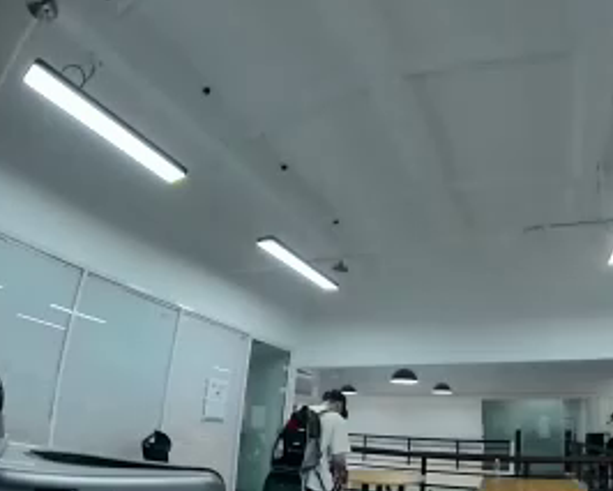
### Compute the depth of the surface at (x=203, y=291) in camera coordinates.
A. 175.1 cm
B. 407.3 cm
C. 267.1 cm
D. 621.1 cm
B

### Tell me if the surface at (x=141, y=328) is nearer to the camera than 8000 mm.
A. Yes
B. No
A

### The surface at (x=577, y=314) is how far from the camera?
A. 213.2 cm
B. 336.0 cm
B

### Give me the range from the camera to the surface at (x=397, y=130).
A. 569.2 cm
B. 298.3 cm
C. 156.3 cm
B

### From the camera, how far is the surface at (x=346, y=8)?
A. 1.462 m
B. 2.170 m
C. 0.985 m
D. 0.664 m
B

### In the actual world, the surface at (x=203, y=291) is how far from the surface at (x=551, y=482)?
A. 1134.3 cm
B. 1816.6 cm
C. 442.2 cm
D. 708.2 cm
C

